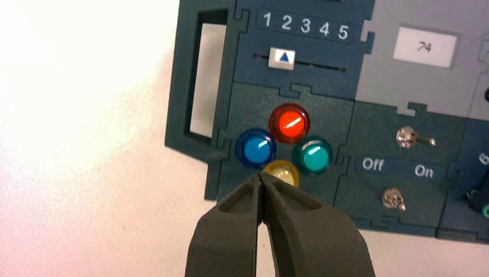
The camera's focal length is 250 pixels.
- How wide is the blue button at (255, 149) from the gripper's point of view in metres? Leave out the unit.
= 0.032
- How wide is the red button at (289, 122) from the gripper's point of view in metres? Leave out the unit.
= 0.031
